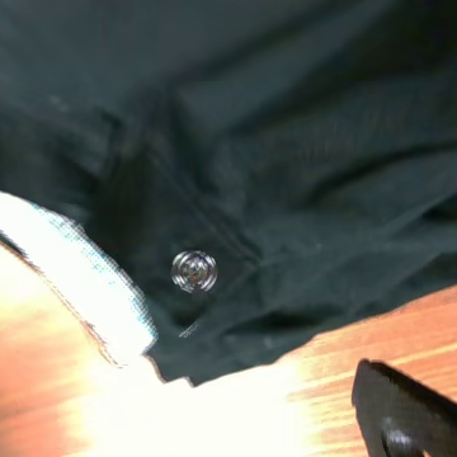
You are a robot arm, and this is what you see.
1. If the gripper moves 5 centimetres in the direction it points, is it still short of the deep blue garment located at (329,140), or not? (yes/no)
yes
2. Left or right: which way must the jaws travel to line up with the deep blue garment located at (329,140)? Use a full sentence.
Relative to the gripper, the deep blue garment located at (329,140) is on the right.
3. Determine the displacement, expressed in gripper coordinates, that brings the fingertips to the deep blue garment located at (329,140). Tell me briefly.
It's 6.6 centimetres right, 3.2 centimetres up and 10.5 centimetres forward.
